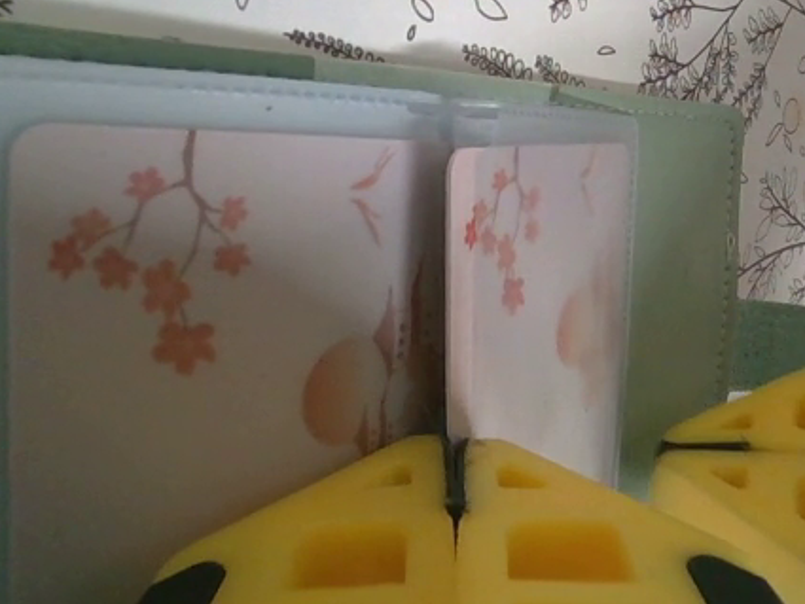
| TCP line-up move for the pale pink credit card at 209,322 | 1.0 in to the left and 1.1 in up |
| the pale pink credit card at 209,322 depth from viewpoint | 3.0 in |
